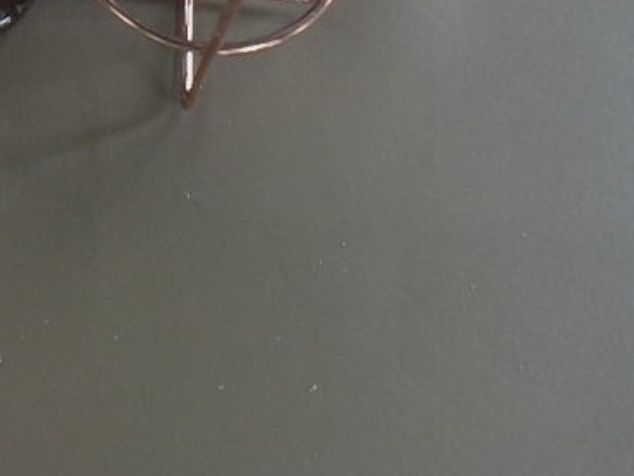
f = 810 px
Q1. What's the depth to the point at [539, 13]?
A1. About 330 millimeters from the camera.

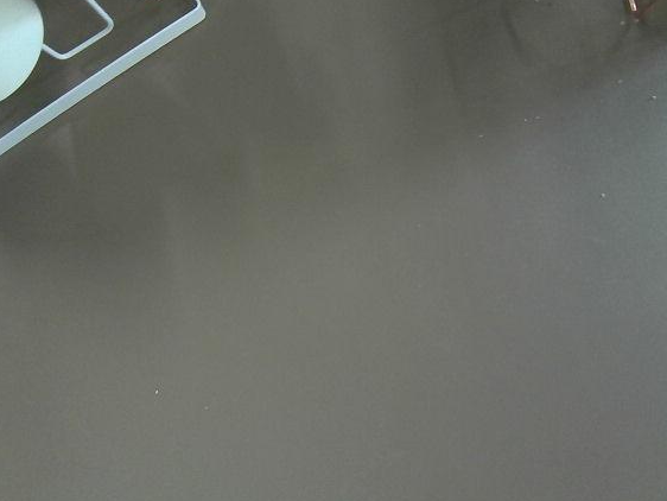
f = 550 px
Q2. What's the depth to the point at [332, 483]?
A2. About 346 millimeters from the camera.

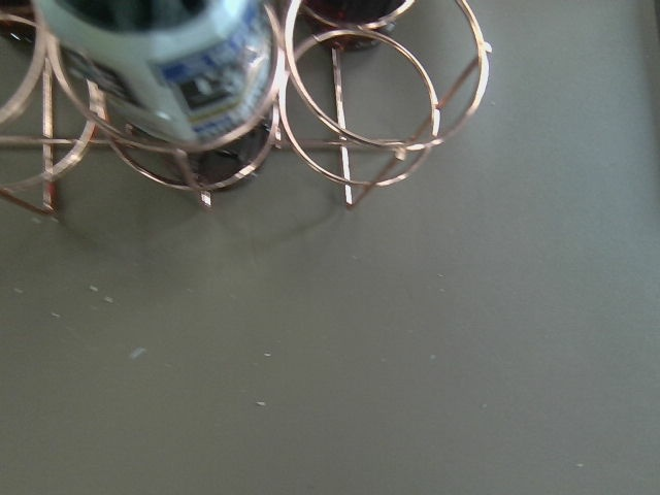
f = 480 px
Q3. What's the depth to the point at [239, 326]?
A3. About 289 millimeters from the camera.

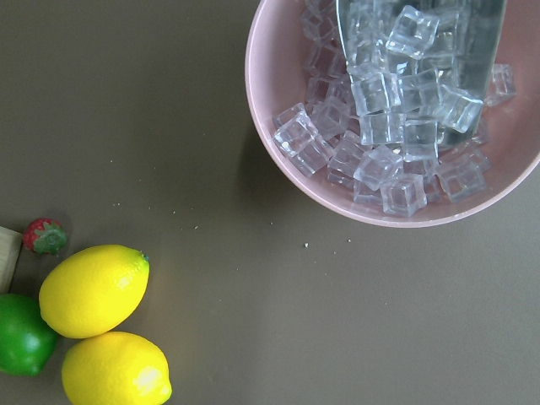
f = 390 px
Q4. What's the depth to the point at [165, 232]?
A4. About 349 millimeters from the camera.

